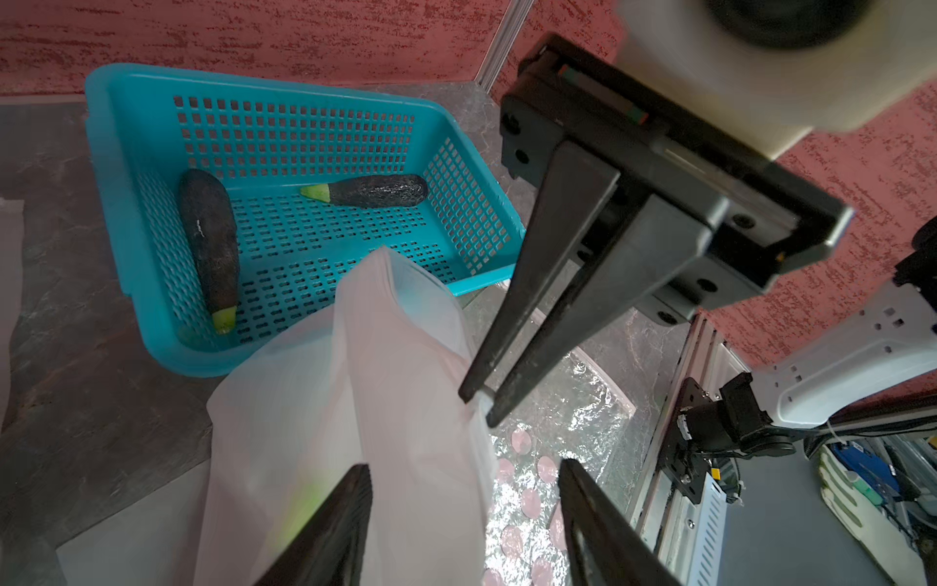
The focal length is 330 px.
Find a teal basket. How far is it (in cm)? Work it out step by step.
Position in the image: (278, 137)
Edge pixels: (110, 238), (456, 122)
Apparent size = sqrt((456 - 110)^2 + (238 - 122)^2) = 365 px
True size: about 36.8 cm
Depth = focal length * true size / apparent size = 330 * 36.8 / 365 = 33.3 cm
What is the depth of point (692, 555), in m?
0.409
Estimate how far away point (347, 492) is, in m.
0.080
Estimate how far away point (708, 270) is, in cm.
10.9
